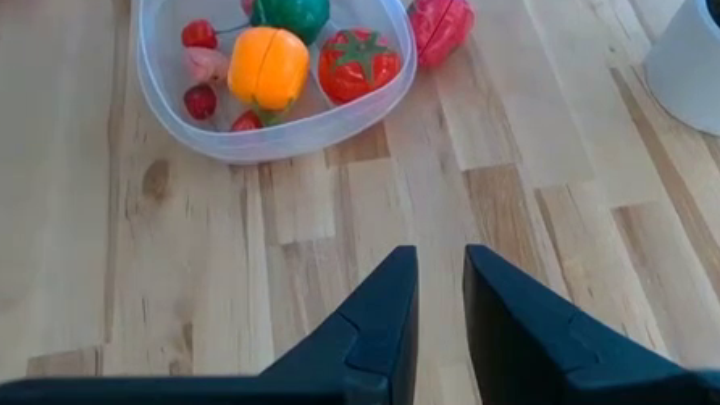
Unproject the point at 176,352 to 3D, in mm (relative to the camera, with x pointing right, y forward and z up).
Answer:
(-103, 310, -85)

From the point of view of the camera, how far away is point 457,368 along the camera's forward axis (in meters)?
0.302

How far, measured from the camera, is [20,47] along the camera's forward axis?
1.331 feet

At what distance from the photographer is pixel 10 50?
404 millimetres

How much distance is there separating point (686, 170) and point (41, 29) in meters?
0.491

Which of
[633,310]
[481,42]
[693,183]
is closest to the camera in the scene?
[633,310]

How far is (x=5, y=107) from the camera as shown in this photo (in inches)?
15.05

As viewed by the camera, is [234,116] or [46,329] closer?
[46,329]

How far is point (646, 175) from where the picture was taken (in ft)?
1.154

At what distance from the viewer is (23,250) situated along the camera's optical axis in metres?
0.337

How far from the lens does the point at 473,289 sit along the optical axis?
0.305 ft

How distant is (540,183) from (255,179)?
19.2 centimetres

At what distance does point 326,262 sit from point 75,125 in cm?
20.5

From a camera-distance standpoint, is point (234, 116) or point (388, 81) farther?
point (234, 116)

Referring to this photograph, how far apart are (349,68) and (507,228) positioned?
14.4 cm

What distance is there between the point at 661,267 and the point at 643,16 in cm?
22.0

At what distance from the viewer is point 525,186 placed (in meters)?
0.350

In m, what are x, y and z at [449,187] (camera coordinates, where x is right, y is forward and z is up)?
(0.061, 0.350, 0.010)

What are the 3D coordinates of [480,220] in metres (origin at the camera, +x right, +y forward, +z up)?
(0.079, 0.340, -0.011)

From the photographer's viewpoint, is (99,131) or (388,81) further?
(99,131)

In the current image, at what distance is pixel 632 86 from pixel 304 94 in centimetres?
24.7

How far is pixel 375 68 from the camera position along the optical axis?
0.331 meters

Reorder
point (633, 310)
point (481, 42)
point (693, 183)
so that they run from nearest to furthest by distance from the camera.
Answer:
point (633, 310)
point (693, 183)
point (481, 42)
